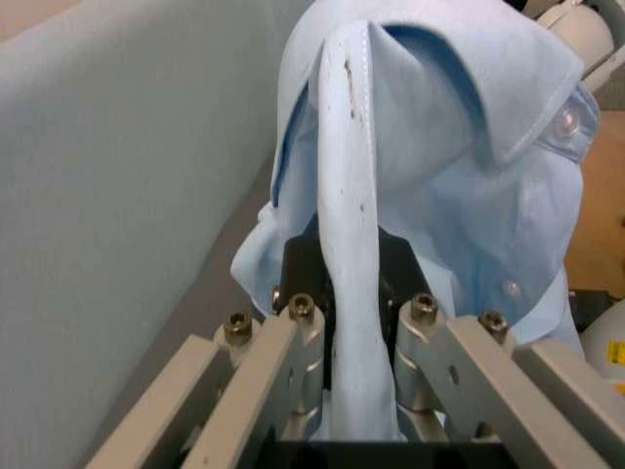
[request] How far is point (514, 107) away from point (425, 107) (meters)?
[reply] 0.037
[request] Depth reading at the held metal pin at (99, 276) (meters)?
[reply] no held metal pin in view
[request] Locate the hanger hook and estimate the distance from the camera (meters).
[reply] no hanger hook in this image
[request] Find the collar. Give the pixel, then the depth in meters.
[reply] (508, 87), 0.128 m
